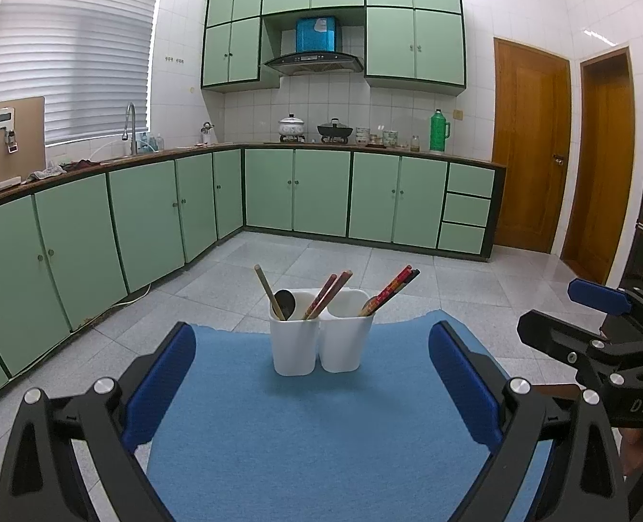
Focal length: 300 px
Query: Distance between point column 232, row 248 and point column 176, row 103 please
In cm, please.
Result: Estimated: 139.9 cm.
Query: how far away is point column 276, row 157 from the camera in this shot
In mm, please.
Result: Roughly 2289 mm from the viewpoint.
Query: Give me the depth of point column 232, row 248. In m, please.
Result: 2.236 m or so.
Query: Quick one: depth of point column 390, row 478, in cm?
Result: 28.0 cm or so.
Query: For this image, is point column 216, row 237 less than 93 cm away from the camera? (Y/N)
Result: N.
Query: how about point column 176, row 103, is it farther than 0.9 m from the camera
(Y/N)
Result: Y.
